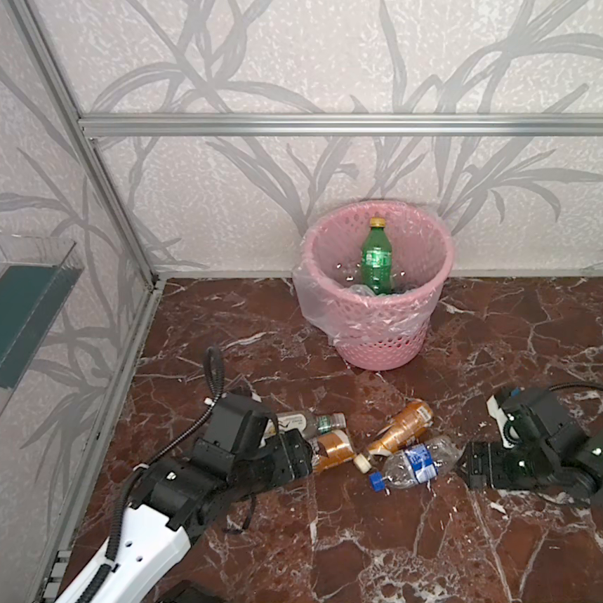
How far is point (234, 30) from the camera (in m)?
0.866
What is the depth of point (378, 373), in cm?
105.8
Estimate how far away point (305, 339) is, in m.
1.122
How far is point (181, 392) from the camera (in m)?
1.040
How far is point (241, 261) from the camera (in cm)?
126.2
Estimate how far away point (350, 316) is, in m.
0.891
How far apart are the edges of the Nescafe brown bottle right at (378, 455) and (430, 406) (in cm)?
12.5
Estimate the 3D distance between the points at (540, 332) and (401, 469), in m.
0.461
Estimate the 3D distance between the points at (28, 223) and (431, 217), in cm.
69.9
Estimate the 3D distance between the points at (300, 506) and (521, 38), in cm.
88.3
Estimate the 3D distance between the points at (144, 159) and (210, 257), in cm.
27.7
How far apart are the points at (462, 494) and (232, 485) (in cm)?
46.9
